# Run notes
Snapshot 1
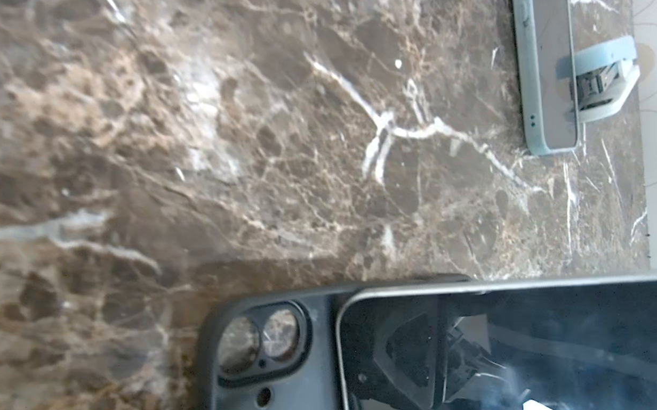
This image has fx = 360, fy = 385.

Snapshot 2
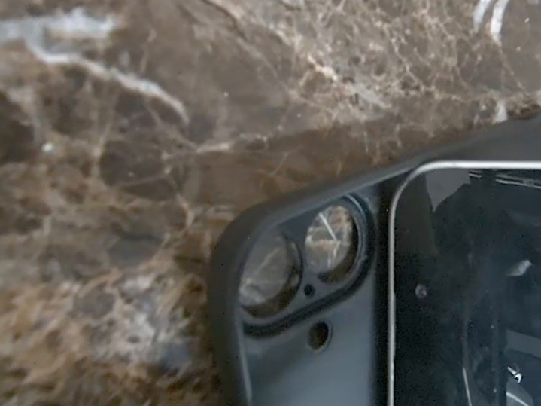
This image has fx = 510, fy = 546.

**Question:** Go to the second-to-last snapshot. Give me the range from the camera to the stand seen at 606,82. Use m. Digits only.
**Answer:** 0.328

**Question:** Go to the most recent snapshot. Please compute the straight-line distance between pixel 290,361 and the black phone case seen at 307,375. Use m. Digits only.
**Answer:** 0.006

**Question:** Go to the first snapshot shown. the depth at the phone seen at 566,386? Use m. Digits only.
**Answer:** 0.117

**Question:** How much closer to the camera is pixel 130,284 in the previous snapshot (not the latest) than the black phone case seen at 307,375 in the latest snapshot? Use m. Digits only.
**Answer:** 0.028

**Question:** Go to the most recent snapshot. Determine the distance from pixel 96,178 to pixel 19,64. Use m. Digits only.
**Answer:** 0.020

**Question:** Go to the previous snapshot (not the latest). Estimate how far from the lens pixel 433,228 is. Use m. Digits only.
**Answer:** 0.186

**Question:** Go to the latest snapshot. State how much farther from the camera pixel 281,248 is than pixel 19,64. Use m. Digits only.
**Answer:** 0.025

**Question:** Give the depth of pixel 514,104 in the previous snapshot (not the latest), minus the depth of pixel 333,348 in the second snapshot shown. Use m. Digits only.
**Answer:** 0.148

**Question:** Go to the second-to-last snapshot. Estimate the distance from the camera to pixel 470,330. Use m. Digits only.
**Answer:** 0.120

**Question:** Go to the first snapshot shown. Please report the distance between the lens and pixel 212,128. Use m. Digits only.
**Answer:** 0.106

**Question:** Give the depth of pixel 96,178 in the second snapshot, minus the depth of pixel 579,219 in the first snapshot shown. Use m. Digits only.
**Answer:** -0.252

